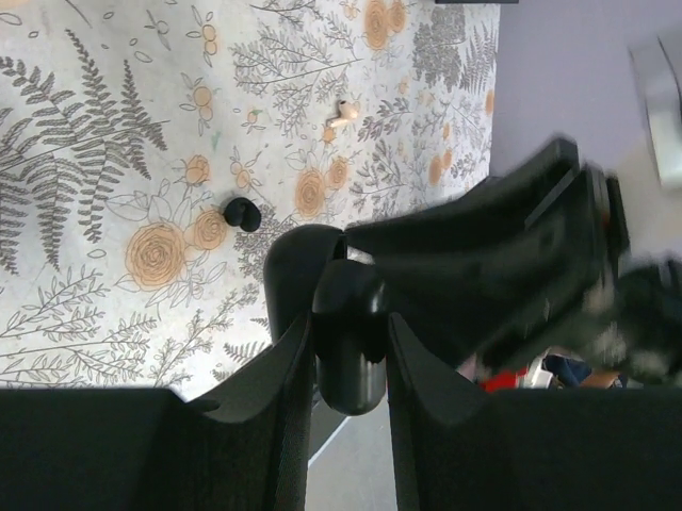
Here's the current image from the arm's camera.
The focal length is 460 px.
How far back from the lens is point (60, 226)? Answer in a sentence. That's 8.9 in.
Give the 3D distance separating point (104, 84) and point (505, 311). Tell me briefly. Around 8.6 in, point to point.
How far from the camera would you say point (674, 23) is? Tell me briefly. About 24.3 in from the camera.
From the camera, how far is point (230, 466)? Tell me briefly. Approximately 2.0 in.
